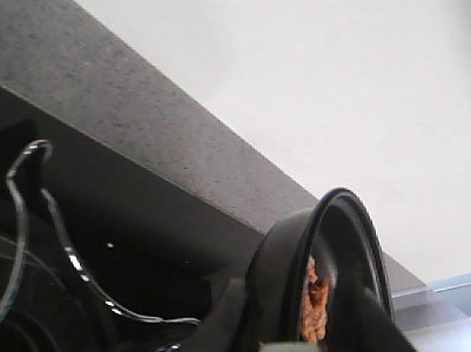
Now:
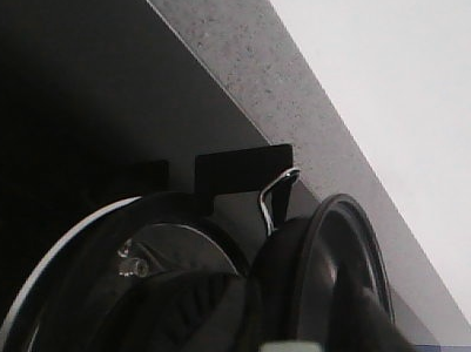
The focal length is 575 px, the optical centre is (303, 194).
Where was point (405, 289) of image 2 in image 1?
hidden
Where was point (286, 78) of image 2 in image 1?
[92, 59]
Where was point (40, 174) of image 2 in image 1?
out of view
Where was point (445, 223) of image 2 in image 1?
[333, 172]
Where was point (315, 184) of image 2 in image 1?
[162, 163]
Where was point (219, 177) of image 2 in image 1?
out of view
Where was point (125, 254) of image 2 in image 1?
out of view
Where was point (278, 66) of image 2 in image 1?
[79, 49]
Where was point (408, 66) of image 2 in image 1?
[219, 23]
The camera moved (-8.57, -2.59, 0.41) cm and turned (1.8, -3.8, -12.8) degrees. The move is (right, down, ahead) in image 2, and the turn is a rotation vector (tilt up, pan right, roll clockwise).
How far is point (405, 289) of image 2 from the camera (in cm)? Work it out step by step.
Same point in image 1: hidden, so can't triangulate
Depth ≈ 67.8 cm
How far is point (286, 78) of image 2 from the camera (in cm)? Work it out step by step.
Same point in image 1: (92, 59)
Lens distortion: small
With the camera's turn undone = (92, 59) rotated by (-1.8, 3.8, 12.8) degrees = (167, 42)
Disparity in x = 167 − 286 = -119 px
Pixels from centre = 167 − 303 = -136 px
Depth = (focal length × move right − pixels from centre × move ahead) ÷ disparity = (575 × (-8.57) − (-136) × 0.41) ÷ (-119) = (-4927.75 − (-55.76)) ÷ (-119) = -4871.99 ÷ (-119) = 40.9 cm
